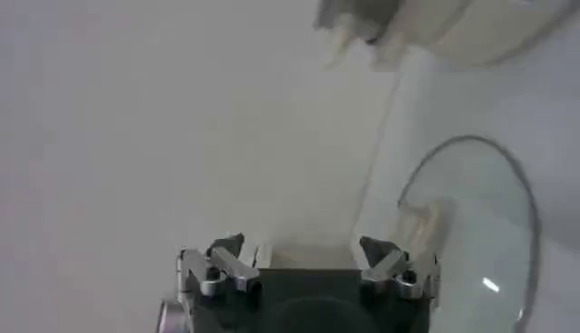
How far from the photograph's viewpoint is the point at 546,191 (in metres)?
0.254

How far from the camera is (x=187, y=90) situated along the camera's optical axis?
0.705 m

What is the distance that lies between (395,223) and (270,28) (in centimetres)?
49.6

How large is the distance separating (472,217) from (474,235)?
0.021m

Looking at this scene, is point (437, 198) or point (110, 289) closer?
point (437, 198)

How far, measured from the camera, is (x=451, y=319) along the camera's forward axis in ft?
1.119

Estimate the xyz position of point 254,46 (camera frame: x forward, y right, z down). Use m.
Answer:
(0.683, -0.078, -0.276)

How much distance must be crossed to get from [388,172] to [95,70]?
700 mm

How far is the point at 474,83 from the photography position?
0.384 meters

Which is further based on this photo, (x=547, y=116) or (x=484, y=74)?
(x=484, y=74)

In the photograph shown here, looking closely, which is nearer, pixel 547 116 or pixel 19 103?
pixel 547 116

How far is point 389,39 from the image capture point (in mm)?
318

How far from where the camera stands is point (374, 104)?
710 mm

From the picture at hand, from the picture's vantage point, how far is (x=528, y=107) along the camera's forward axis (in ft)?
0.940

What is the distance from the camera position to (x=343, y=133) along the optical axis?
725mm

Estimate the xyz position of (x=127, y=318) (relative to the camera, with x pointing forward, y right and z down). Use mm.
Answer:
(826, -448, 422)

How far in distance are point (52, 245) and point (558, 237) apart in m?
1.017
